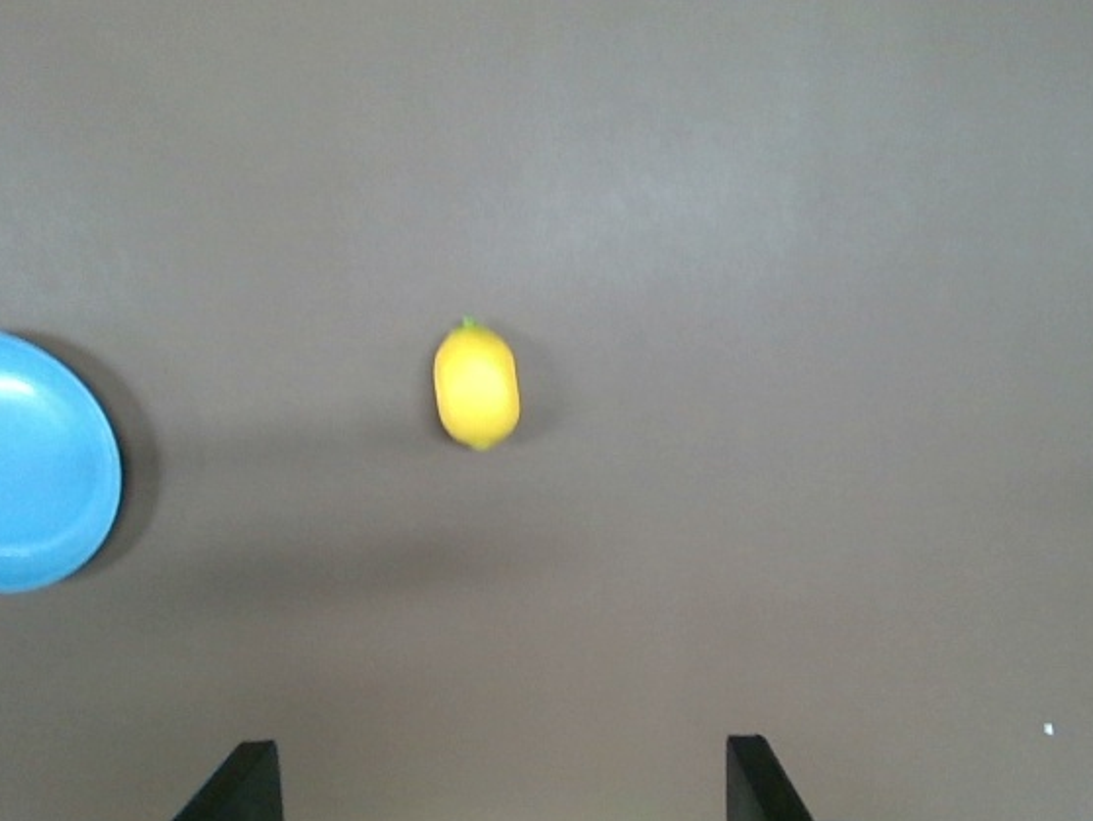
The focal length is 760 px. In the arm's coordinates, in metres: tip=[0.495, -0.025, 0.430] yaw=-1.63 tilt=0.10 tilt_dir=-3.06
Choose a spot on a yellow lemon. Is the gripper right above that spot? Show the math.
Yellow lemon: at (475, 365)
Going straight down, the gripper lands at: (527, 429)
Offset right in the image: about -0.034 m
Offset up in the image: about 0.054 m
Image right, in the arm's axes = (cos(yaw), sin(yaw)) = (cos(-1.63), sin(-1.63)) = (-0.059, -0.998)
Image up, in the arm's axes = (-sin(yaw), cos(yaw)) = (0.998, -0.059)
Move = offset right * image right + offset up * image up = -0.034 * (-0.059, -0.998) + 0.054 * (0.998, -0.059) = (0.056, 0.031) m
Goal = tip + move = (0.495, -0.025) + (0.056, 0.031) = (0.551, 0.006) m
Length of the move = sqrt(0.056^2 + 0.031^2) = 0.064 m
Lined up (within 0.02 m)? 0.064 >= 0.02, so no
